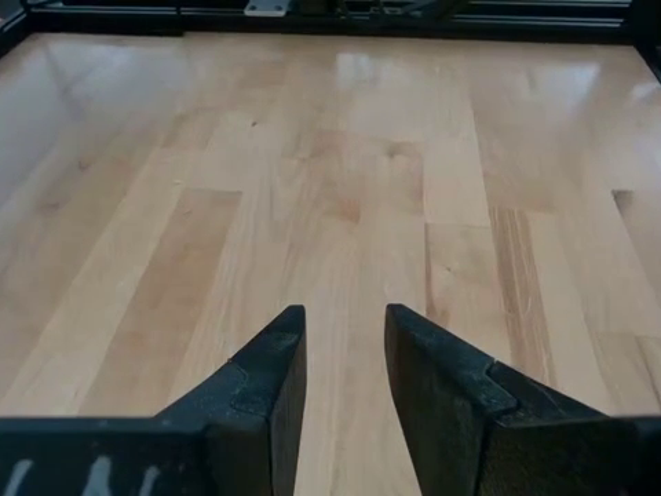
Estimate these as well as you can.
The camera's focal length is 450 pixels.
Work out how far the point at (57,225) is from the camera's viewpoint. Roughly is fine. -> 33 cm
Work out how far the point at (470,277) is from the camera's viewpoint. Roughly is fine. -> 30 cm
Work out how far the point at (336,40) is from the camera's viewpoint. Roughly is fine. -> 52 cm
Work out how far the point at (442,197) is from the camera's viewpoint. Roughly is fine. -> 35 cm
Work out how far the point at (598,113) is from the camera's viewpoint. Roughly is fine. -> 42 cm
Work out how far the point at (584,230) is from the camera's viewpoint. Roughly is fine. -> 32 cm
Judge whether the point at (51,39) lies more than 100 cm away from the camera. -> no
